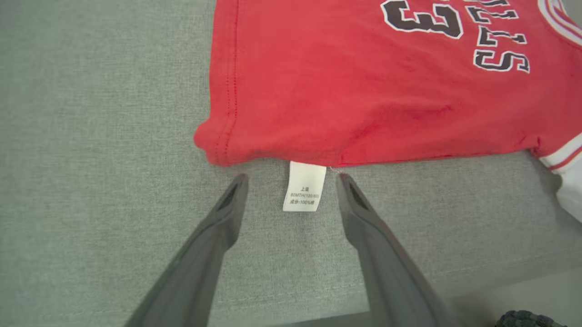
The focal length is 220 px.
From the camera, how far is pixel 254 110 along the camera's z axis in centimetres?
14.8

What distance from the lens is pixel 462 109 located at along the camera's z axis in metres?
0.177

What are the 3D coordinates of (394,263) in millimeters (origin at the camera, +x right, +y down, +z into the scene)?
(33, 33, 69)

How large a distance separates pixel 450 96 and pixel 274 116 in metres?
0.147

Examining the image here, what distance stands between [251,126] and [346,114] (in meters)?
0.065

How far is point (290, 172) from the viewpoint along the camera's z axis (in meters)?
0.147

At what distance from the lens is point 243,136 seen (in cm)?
13.4

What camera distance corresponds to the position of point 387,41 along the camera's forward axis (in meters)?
0.182

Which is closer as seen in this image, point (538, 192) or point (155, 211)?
point (155, 211)

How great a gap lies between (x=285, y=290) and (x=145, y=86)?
16.7 cm

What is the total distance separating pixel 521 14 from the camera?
0.218 meters

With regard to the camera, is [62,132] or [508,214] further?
[508,214]

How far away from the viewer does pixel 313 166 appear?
150 millimetres

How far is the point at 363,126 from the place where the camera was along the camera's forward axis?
152mm

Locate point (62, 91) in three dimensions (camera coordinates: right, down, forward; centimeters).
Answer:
(-15.9, -4.7, 14.9)

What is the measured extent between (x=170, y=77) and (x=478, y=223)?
24.9 centimetres

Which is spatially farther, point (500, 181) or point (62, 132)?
point (500, 181)

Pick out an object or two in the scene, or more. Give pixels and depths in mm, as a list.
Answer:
- white label (304, 186): 149 mm
